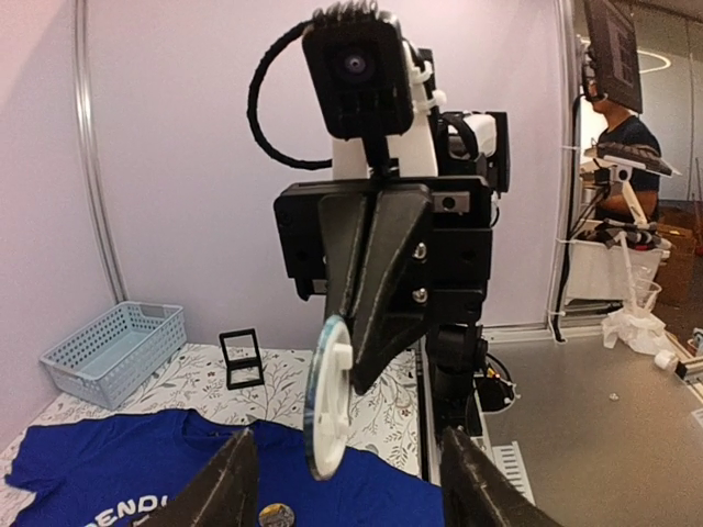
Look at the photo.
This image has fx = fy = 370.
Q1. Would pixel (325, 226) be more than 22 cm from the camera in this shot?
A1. No.

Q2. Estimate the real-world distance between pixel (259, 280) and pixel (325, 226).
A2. 66.5 cm.

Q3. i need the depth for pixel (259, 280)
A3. 78.3 cm.

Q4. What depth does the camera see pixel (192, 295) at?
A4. 82.1 cm.

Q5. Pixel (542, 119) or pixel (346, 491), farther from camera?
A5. Pixel (542, 119).

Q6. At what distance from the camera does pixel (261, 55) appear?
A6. 62.5 cm.

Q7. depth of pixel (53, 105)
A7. 60.2 cm.

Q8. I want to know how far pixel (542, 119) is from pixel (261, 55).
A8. 53.8 cm.

